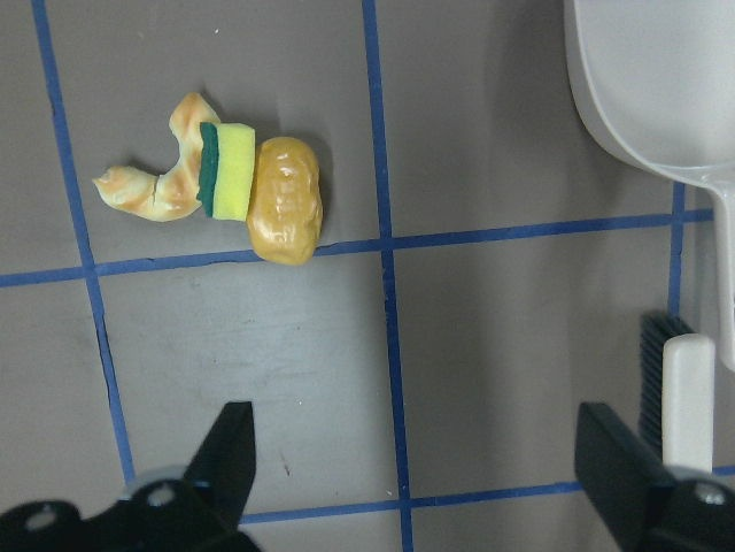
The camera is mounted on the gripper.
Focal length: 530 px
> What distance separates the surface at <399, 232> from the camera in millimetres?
431
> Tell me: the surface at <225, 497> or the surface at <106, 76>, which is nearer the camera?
surface at <225, 497>
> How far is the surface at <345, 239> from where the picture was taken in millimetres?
430
